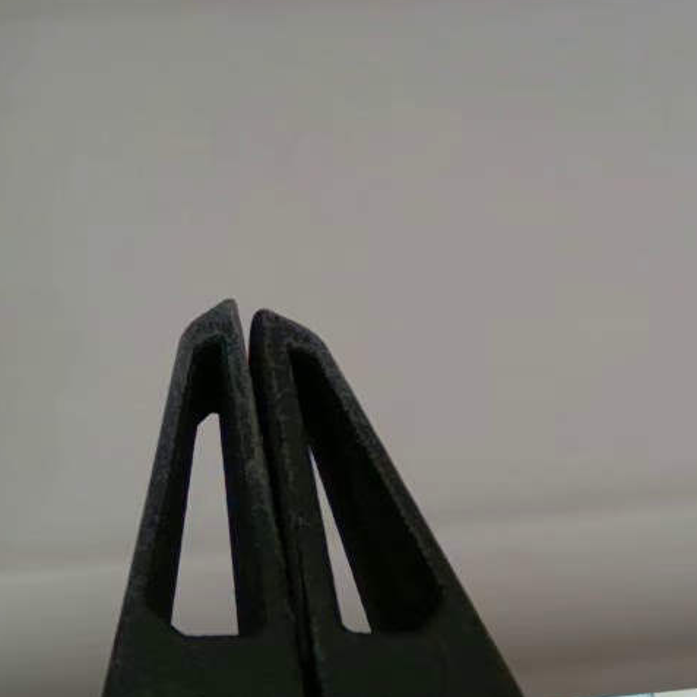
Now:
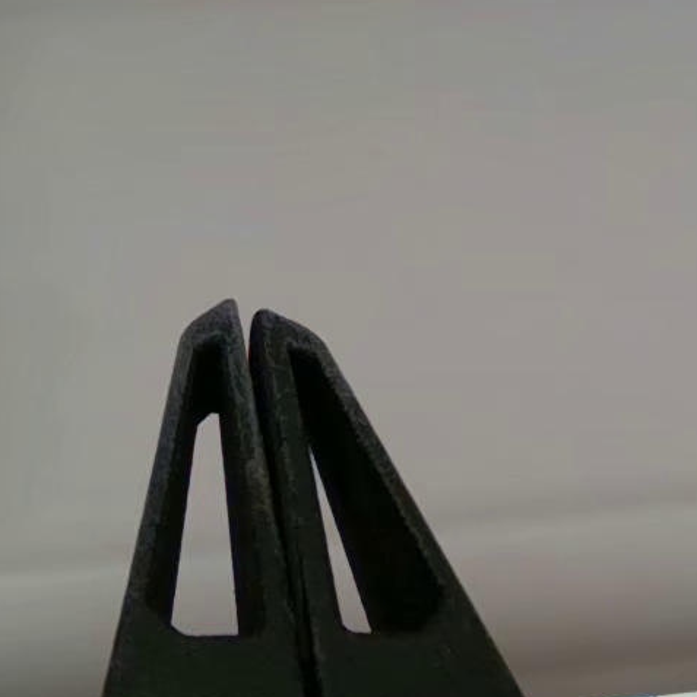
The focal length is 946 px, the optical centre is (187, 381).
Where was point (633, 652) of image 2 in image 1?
[631, 650]
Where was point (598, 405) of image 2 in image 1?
[596, 405]
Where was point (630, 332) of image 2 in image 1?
[628, 332]
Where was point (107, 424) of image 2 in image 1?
[108, 423]
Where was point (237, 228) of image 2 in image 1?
[238, 229]
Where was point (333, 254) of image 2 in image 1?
[334, 255]
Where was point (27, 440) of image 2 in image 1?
[29, 439]
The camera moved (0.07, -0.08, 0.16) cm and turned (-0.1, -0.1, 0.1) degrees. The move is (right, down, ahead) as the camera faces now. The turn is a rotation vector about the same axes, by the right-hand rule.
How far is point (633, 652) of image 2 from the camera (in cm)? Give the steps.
Same point in image 1: (631, 650)
Lens distortion: small
With the camera's turn undone = (631, 650) rotated by (0.1, 0.1, -0.1) degrees = (633, 648)
Disparity in y = 648 - 652 = -4 px, too small to triangulate
Depth by eye ≈ 23.9 cm
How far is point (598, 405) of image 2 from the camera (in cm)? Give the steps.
Same point in image 1: (596, 405)
Lens distortion: small
With the camera's turn undone = (596, 405) rotated by (0.1, 0.1, -0.1) degrees = (598, 403)
Disparity in y = 403 - 405 = -2 px, too small to triangulate
Depth by eye ≈ 27.4 cm
